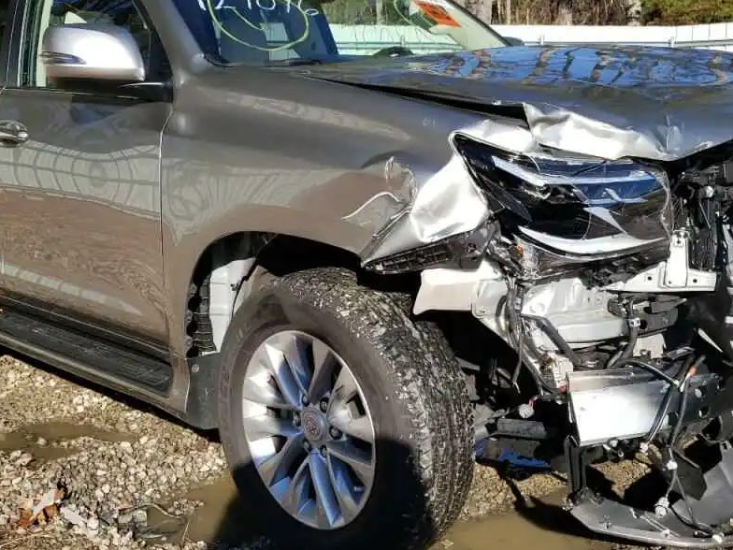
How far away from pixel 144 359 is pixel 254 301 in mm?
762

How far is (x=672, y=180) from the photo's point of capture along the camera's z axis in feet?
9.36

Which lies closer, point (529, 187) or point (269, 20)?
point (529, 187)

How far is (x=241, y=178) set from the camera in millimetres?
3035

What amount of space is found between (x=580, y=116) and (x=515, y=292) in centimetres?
49

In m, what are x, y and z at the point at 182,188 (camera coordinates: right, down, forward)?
(-0.60, -0.28, 3.24)

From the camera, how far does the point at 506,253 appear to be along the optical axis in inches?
102

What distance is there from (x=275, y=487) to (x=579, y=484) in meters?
0.97

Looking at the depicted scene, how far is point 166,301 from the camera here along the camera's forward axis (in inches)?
133

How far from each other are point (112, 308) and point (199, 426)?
1.96 ft

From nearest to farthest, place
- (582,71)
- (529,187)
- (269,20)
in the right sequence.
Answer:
1. (529,187)
2. (582,71)
3. (269,20)

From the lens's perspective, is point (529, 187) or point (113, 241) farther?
point (113, 241)

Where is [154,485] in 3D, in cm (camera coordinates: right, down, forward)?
(-84, 83, 393)

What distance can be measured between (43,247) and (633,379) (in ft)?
8.01

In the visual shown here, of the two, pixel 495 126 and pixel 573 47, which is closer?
pixel 495 126

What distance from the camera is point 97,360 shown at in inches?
150

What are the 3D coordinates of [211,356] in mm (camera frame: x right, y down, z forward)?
(-537, 284, 3446)

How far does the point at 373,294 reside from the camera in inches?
115

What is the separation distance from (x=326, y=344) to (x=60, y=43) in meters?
1.34

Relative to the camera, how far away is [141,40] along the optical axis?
3.57 meters

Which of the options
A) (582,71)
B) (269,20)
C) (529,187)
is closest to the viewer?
(529,187)

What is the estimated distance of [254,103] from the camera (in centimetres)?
308

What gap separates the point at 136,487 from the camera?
391 centimetres
